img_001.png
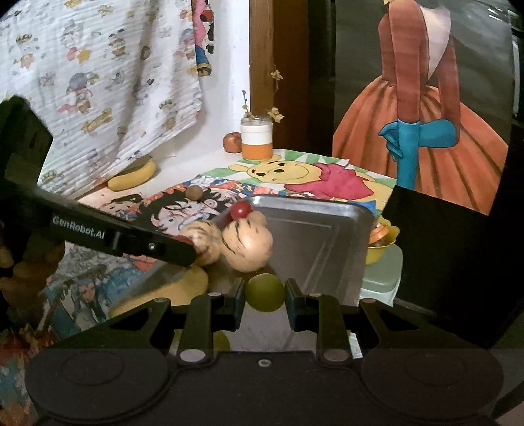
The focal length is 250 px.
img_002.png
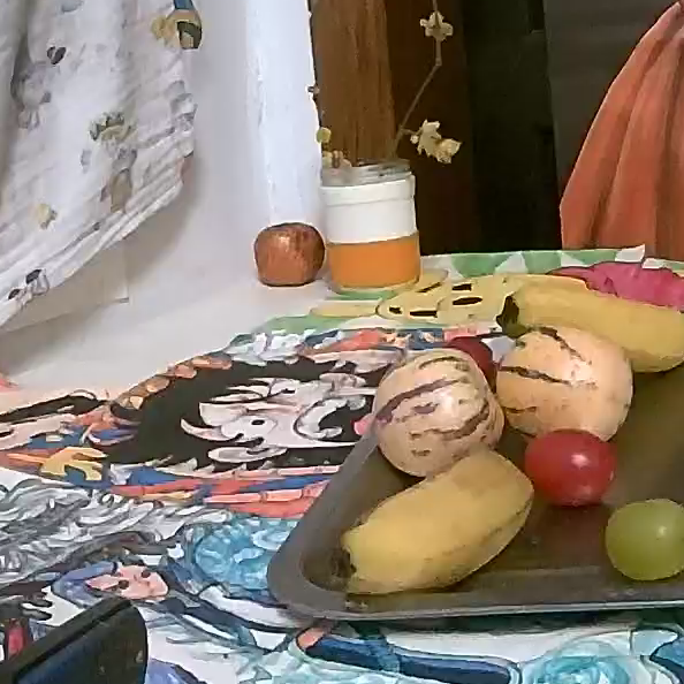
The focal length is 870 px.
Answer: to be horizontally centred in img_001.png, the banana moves right.
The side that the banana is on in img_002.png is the right.
